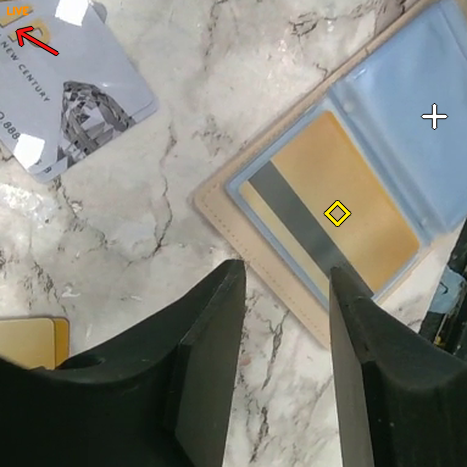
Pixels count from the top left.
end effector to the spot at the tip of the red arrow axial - 7.7 cm.
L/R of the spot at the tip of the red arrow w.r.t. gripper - Left.
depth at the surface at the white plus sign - 22.7 cm.
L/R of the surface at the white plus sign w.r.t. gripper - Right.
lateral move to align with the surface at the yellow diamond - Right: 2.2 cm.
